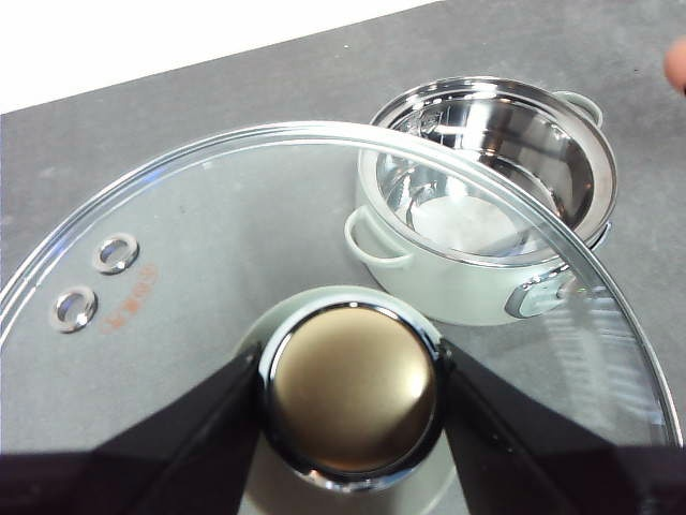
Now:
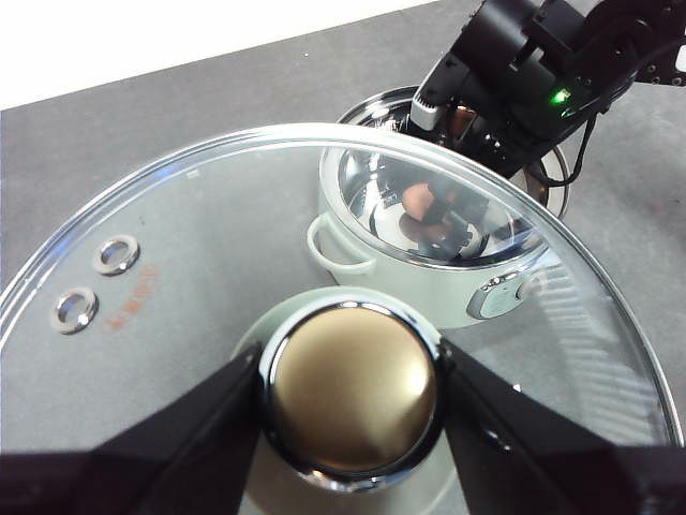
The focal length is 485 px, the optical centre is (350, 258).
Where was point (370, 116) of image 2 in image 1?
[411, 108]
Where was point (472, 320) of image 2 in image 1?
[510, 318]
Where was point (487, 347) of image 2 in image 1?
[524, 346]
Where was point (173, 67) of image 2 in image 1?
[215, 59]
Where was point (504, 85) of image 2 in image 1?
moved
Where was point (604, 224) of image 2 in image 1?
[651, 223]
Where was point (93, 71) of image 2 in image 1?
[139, 63]
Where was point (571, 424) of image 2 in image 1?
on the gripper
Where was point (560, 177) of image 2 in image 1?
[607, 173]
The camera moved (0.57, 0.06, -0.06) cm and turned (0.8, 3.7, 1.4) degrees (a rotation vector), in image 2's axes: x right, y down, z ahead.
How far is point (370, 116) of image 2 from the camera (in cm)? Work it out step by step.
Same point in image 1: (411, 108)
Lens distortion: small
Without the rotation = (411, 108) rotated by (-0.8, -3.7, -1.4) degrees = (376, 115)
Disparity in x = 376 - 370 = 6 px, too small to triangulate
Depth: about 52.5 cm
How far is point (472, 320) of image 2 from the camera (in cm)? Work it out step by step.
Same point in image 1: (510, 318)
Lens distortion: small
Without the rotation = (510, 318) rotated by (-0.8, -3.7, -1.4) degrees = (478, 320)
Disparity in x = 478 - 472 = 6 px, too small to triangulate
Depth: about 48.0 cm
